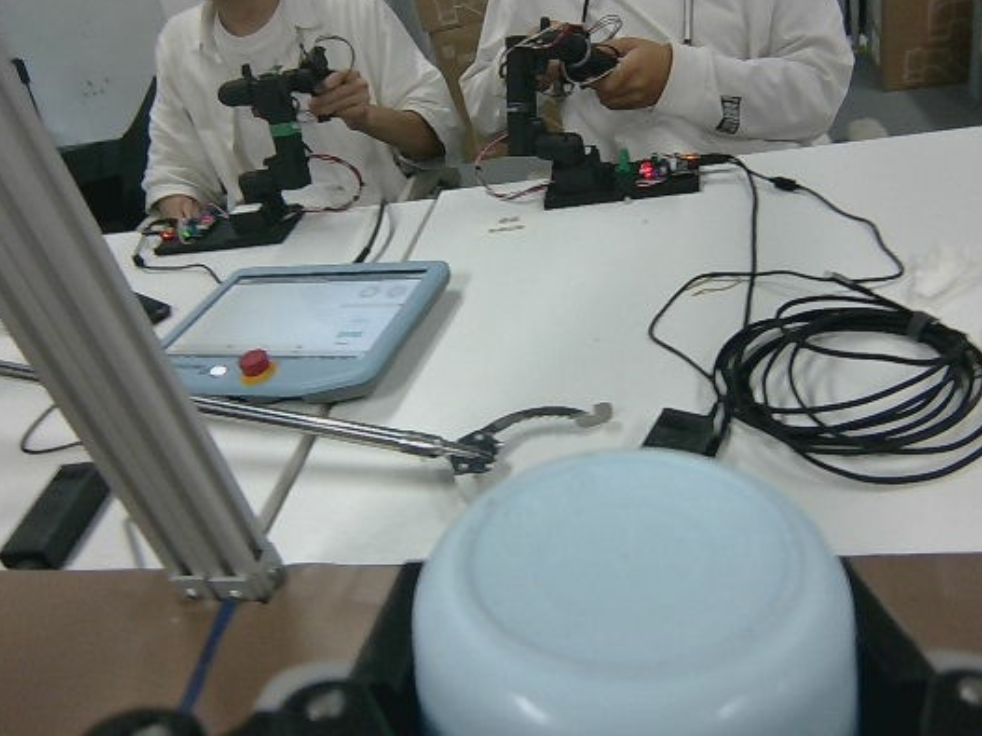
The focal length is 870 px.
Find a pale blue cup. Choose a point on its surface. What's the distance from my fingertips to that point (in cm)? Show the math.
Where the fingertips would meet: pixel (622, 600), depth ≈ 16.0 cm
Pale blue cup: pixel (632, 591), depth ≈ 11.2 cm
Ahead = object depth − fingertip depth = 11.2 − 16.0 = -4.8 cm
Right of the fingertips ≈ -0.2 cm
Down from the fingertips ≈ -1.9 cm
Straight-line distance = √(ahead² + right² + down²) = √((-4.8)² + (-0.2)² + (-1.9)²) = 5.2 cm
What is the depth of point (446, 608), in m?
0.113
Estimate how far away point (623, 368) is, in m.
0.815
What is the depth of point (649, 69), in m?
1.248
